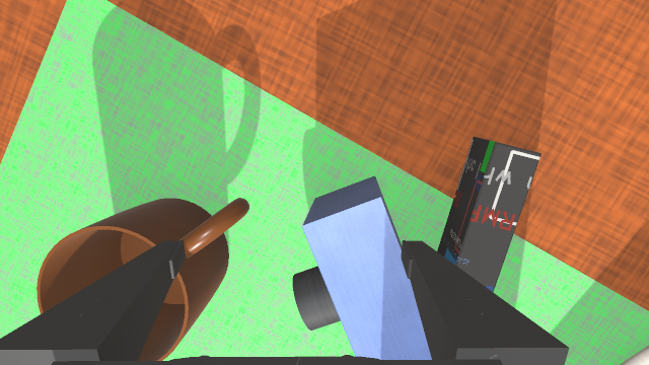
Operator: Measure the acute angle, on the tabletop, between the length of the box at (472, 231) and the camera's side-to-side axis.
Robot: 76°
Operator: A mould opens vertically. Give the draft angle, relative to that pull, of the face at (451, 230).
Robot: 0°
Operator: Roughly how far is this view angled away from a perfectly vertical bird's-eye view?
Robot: 11°
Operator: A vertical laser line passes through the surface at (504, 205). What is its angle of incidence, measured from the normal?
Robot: 0°
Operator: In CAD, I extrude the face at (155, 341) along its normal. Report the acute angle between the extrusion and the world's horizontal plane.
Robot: 0°
